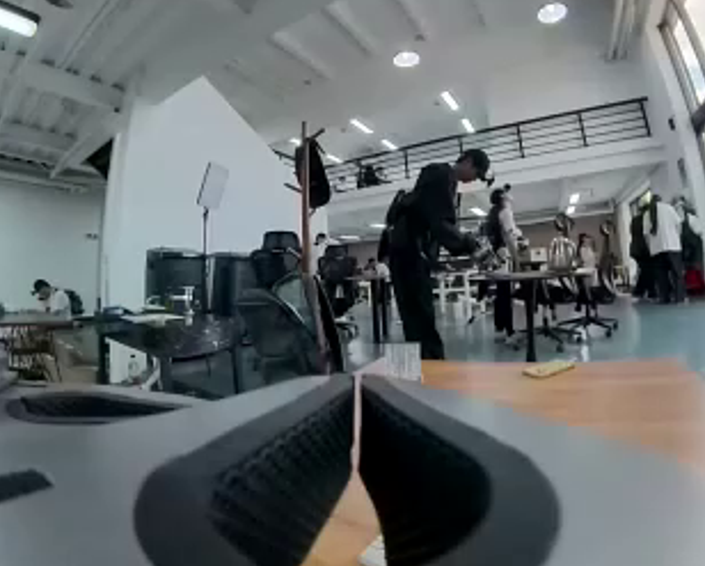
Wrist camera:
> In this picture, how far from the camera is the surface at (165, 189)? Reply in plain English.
I'd say 3.22 m.
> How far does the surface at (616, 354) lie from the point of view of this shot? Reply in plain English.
Looks like 2.33 m.
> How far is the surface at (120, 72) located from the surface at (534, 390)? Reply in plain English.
It's about 3.78 m.
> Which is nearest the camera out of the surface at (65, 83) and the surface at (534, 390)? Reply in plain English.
The surface at (534, 390) is closer to the camera.
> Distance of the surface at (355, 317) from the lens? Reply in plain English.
The surface at (355, 317) sits about 4.55 m away.
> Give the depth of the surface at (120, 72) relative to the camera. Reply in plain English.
Looks like 2.45 m.
